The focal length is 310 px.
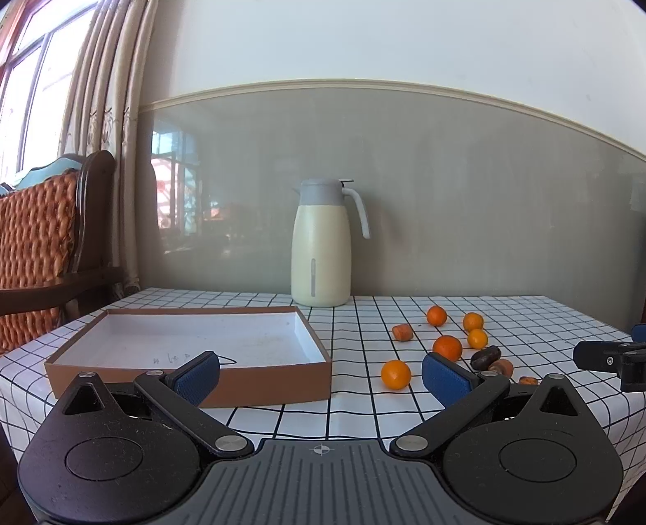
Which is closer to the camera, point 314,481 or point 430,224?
point 314,481

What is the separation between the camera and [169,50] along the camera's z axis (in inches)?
29.88

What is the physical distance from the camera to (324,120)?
75.6cm

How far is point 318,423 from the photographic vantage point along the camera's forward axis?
0.882 ft

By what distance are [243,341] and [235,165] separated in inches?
20.30

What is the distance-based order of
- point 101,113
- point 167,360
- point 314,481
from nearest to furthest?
point 314,481
point 167,360
point 101,113

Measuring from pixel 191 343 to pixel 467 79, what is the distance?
965 millimetres

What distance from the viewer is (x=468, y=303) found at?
27.22 inches

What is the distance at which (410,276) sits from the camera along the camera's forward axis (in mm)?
790

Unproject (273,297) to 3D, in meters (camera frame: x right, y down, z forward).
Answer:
(-0.120, 0.084, 0.739)

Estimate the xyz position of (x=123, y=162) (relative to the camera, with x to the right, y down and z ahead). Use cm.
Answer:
(-58.1, -30.3, 73.6)

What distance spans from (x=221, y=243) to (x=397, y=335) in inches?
21.43

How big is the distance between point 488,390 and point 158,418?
100 millimetres

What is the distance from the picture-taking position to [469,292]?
785 mm

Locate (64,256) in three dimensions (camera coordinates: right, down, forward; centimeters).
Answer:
(-67.6, -2.7, 59.8)

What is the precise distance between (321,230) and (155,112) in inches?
26.13

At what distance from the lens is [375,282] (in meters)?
0.796

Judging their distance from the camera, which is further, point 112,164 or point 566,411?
point 112,164

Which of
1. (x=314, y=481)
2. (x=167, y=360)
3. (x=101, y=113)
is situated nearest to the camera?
(x=314, y=481)

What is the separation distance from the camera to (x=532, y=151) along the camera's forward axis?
28.58 inches

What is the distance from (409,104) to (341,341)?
0.645 meters

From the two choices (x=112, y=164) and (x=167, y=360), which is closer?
(x=167, y=360)

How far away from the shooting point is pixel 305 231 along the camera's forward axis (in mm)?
656
